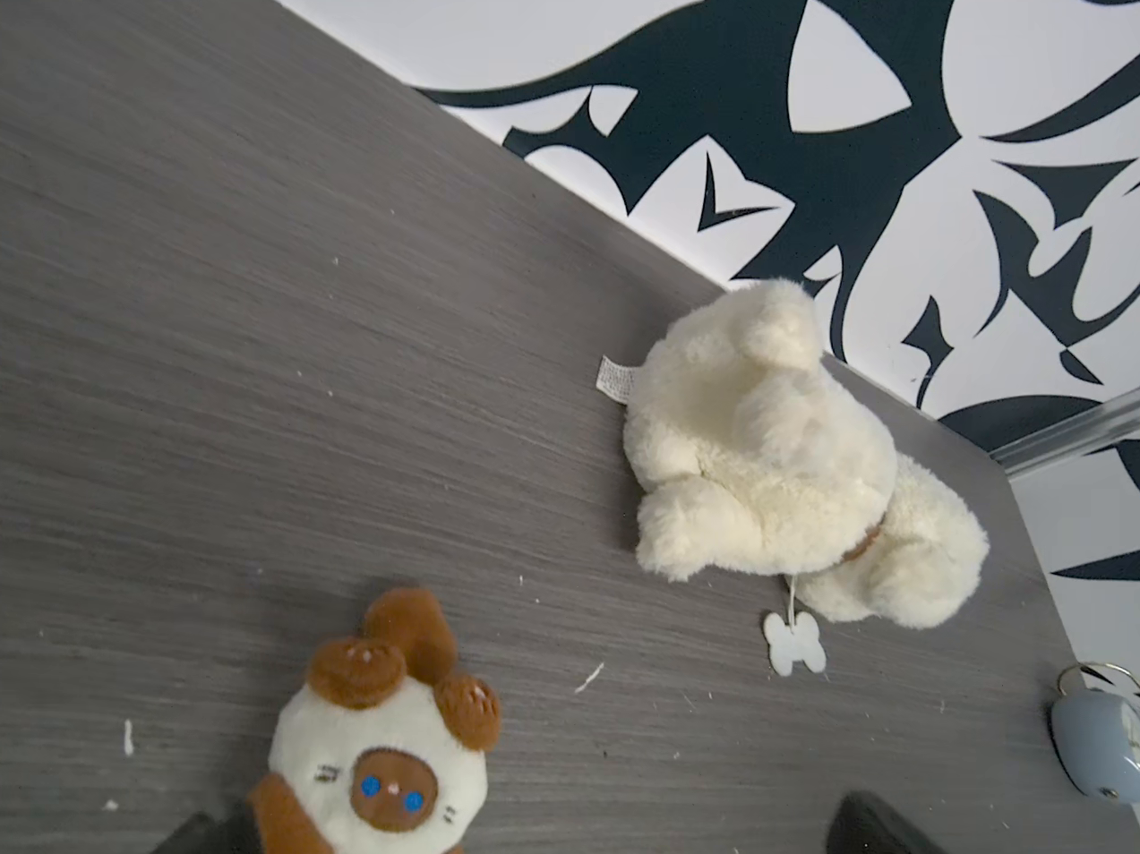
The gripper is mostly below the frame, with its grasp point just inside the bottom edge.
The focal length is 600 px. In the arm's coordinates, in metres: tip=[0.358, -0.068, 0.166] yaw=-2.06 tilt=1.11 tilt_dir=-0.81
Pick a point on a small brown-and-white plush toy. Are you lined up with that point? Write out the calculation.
Small brown-and-white plush toy: pixel (380, 783)
Going straight down, the gripper lands at: (328, 850)
Offset right in the picture ≈ 0.011 m
Offset up in the picture ≈ 0.017 m
Picture right, in the arm's axes = (cos(yaw), sin(yaw)) = (cos(-2.06), sin(-2.06)) = (-0.470, -0.883)
Picture up, in the arm's axes = (-sin(yaw), cos(yaw)) = (0.883, -0.470)
Move = offset right × picture right + offset up × picture up = 0.011 × (-0.470, -0.883) + 0.017 × (0.883, -0.470) = (0.010, -0.018) m
Target = tip + move = (0.358, -0.068) + (0.010, -0.018) = (0.368, -0.086) m
Length of the move = √(0.010² + (-0.018)²) = 0.021 m
Lined up (within 0.02 m)? 0.021 ≥ 0.02, so no
